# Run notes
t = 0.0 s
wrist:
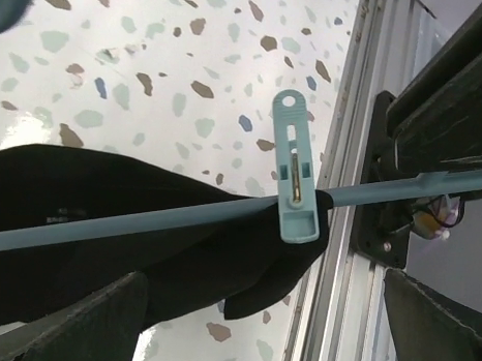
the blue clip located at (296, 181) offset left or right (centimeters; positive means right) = +1.1
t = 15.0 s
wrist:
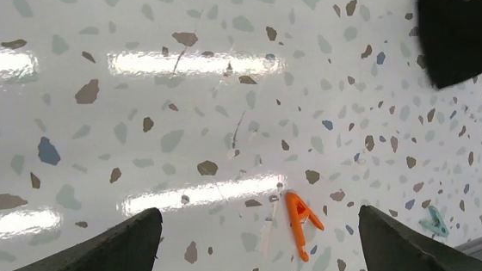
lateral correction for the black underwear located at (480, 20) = right
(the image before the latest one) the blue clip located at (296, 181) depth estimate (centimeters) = 13.4
